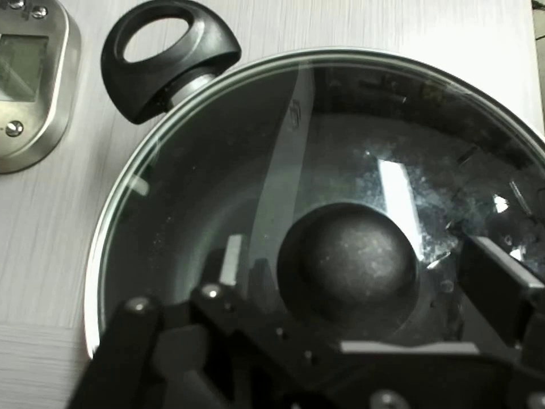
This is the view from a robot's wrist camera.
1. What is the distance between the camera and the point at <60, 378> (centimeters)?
approx. 30.5 centimeters
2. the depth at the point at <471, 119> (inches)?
approx. 9.1 inches
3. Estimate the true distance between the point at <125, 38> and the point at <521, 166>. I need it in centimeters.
approx. 23.5 centimeters
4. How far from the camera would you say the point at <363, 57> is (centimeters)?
approx. 23.4 centimeters
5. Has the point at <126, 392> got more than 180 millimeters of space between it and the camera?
no
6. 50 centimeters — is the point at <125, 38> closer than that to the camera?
yes
